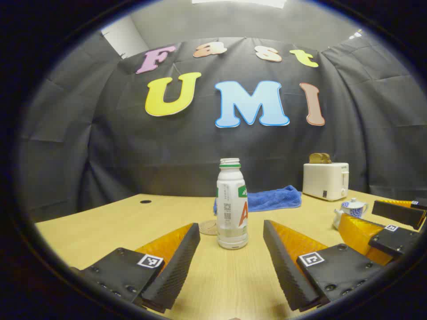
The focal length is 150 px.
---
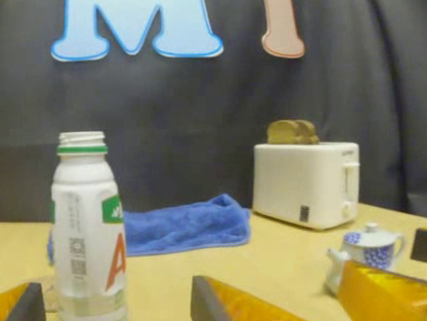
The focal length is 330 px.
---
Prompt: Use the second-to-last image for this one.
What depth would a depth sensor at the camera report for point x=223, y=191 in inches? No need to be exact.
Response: 9

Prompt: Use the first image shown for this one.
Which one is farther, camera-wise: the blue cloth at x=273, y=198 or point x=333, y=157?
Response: point x=333, y=157

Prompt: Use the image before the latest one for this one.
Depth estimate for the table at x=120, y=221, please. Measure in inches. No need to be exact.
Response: 14

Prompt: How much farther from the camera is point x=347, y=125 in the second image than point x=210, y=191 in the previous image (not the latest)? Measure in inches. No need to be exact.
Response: 9

